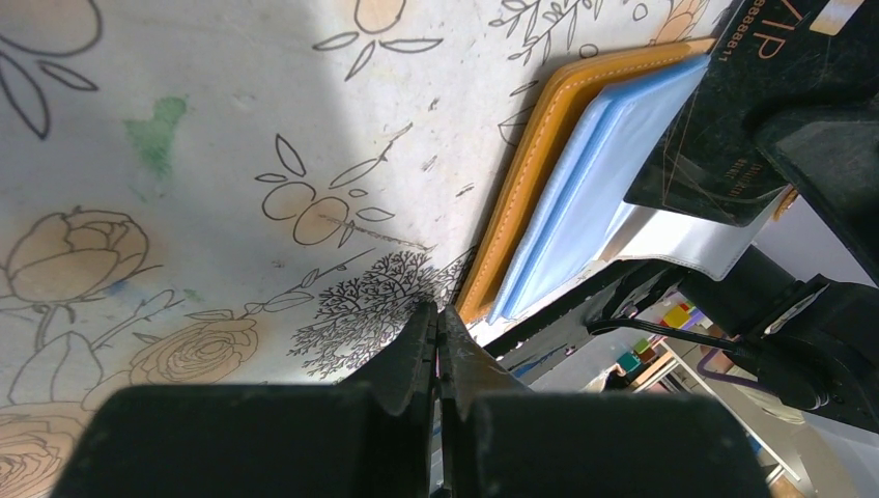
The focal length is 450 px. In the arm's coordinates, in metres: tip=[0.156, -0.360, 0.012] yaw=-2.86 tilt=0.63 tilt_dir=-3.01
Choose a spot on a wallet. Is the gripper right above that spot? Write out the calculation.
Wallet: at (627, 118)
Where the gripper would land: (431, 305)
Error right in the picture ≈ 0.053 m
Error up in the picture ≈ 0.061 m
Picture right, in the arm's axes = (cos(yaw), sin(yaw)) = (cos(-2.86), sin(-2.86)) = (-0.961, -0.278)
Picture up, in the arm's axes = (-sin(yaw), cos(yaw)) = (0.278, -0.961)
Move = error right · picture right + error up · picture up = 0.053 · (-0.961, -0.278) + 0.061 · (0.278, -0.961) = (-0.034, -0.073) m
New position = tip + move = (0.156, -0.360) + (-0.034, -0.073) = (0.122, -0.433) m
Distance to move = √((-0.034)² + (-0.073)²) = 0.081 m
Lined up (within 0.02 m)? 0.081 ≥ 0.02, so no
